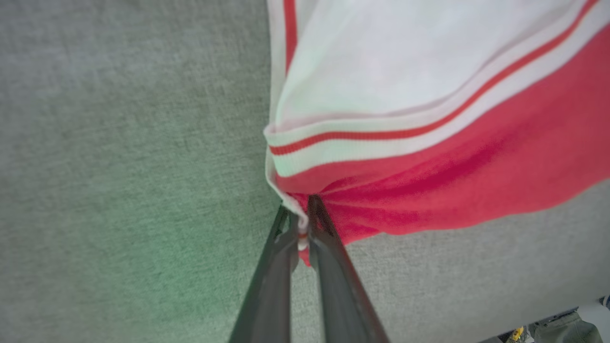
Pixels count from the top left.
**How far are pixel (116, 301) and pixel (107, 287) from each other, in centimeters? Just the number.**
0.8

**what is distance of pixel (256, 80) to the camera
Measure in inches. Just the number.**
3.0

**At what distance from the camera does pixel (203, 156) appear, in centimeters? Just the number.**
8.1

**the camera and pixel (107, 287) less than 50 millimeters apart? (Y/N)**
N

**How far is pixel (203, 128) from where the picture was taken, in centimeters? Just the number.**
7.8

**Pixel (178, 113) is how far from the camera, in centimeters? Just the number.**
7.6

